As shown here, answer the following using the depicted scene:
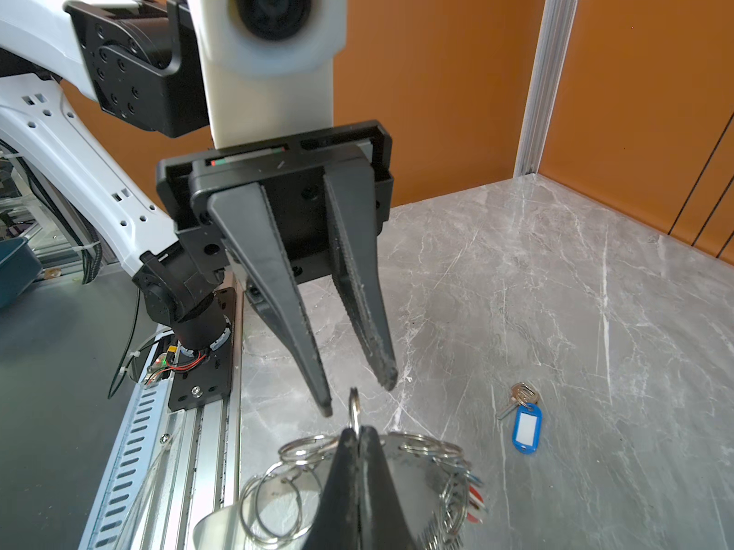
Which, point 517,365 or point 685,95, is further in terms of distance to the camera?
point 685,95

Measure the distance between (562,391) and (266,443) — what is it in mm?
321

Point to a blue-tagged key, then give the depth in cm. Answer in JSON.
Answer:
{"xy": [524, 426], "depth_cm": 31.6}

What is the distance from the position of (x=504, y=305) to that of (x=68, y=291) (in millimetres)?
760

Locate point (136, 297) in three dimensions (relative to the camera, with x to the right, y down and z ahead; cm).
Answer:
(-40.2, 3.7, 52.7)

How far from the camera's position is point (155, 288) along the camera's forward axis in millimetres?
328

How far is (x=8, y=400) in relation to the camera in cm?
39.1

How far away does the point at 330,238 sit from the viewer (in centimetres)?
14.8

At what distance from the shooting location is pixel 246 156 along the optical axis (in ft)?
0.42

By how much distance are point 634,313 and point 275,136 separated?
19.37 inches

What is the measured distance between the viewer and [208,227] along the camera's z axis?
5.10 inches

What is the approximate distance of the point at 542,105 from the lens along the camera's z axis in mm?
728

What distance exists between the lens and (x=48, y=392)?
15.60 inches

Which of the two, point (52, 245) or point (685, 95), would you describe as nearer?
point (685, 95)

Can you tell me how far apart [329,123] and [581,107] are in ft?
2.46

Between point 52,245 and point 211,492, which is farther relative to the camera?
point 52,245

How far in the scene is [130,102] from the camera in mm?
186

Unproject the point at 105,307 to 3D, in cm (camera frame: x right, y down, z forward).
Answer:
(-44.6, 5.2, 51.5)

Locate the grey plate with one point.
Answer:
(415, 475)
